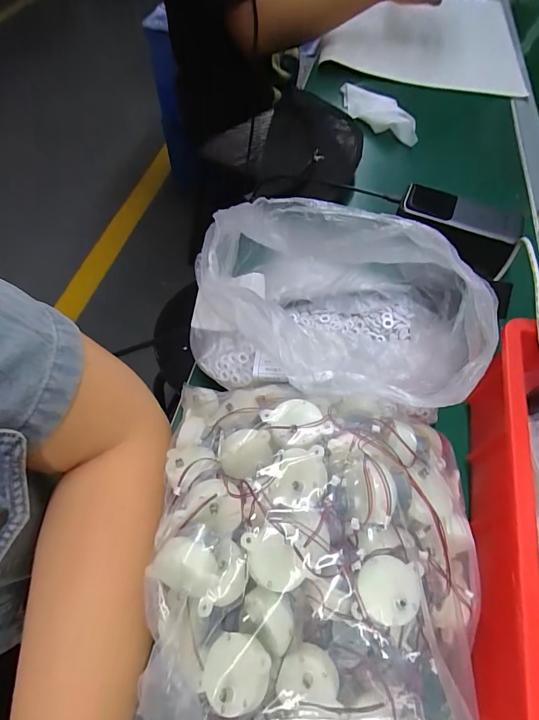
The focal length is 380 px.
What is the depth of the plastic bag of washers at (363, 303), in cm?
27.8
